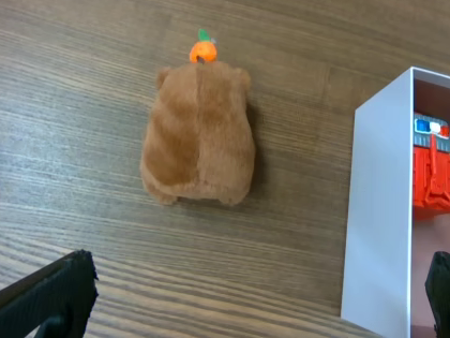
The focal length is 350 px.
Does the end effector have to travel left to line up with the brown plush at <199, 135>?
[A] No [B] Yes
[B]
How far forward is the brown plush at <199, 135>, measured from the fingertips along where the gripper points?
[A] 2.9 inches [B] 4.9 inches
[B]
